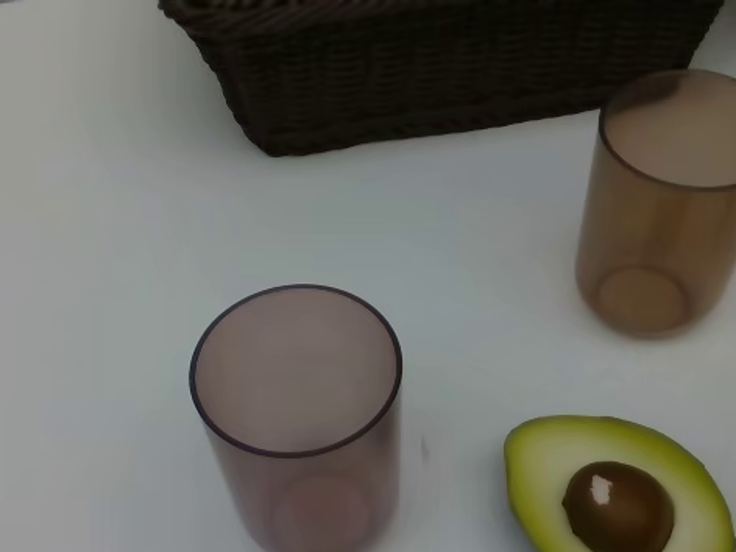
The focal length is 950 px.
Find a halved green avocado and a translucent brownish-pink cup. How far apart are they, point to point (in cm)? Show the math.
Halved green avocado: at (621, 507), depth ≈ 34.0 cm
Translucent brownish-pink cup: at (295, 370), depth ≈ 37.3 cm
Difference in the image plane ≈ 12.8 cm
Depth difference = 37.3 - 34.0 = 3.3 cm
Distance = √(difference in the image plane² + depth difference²) = √(12.8² + 3.3²) = 13.2 cm
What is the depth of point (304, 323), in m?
0.354
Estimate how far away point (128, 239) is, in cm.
49.4
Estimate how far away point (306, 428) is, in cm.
40.0
